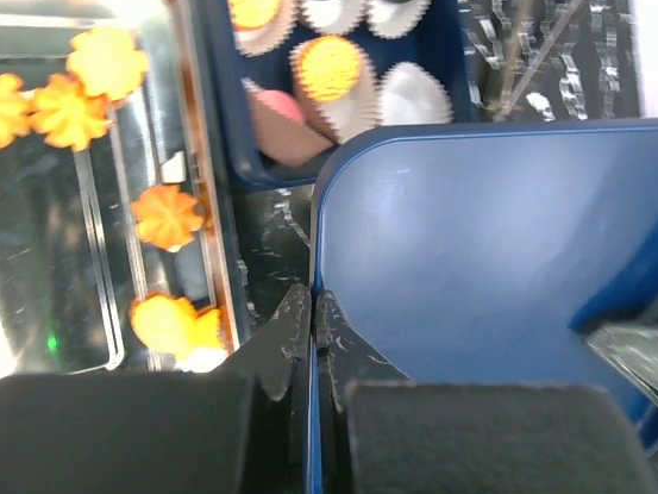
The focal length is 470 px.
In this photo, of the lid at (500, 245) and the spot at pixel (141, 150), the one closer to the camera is the lid at (500, 245).
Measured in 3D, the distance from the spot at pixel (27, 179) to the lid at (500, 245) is 26.9 centimetres.
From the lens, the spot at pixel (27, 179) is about 27.4 centimetres away.
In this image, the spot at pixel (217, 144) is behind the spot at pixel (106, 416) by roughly 28.4 centimetres.
